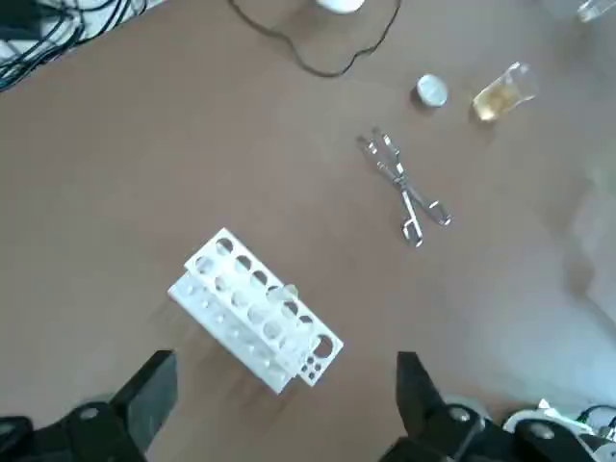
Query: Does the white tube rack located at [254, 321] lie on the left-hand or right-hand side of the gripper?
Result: Pretty sure it's left.
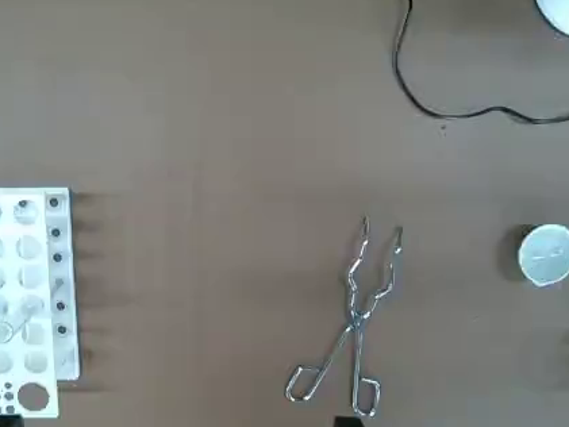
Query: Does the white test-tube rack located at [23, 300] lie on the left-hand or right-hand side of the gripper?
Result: Pretty sure it's left.
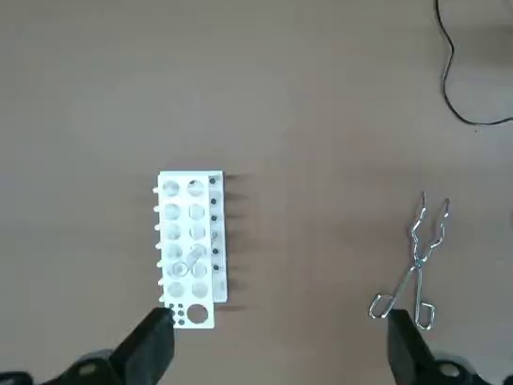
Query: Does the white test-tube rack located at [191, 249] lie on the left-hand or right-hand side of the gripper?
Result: Pretty sure it's left.
